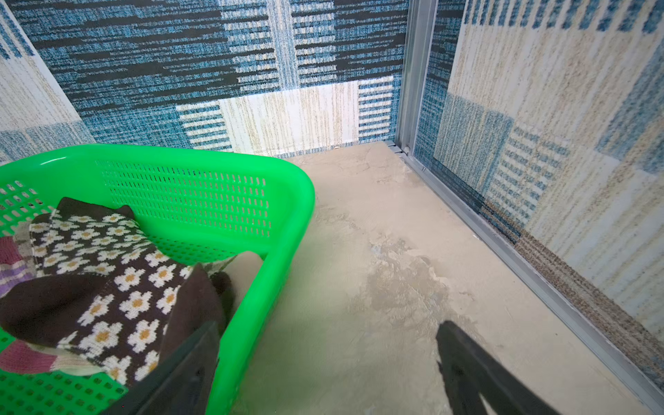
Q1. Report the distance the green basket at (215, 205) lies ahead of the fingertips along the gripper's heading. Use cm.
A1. around 18.2 cm

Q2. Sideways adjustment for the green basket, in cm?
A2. left by 13.4 cm

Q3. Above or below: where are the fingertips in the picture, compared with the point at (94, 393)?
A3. above

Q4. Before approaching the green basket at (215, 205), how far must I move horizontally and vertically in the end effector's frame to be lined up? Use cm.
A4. left by 13.4 cm, down by 3.4 cm

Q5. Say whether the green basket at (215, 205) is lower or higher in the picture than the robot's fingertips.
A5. higher

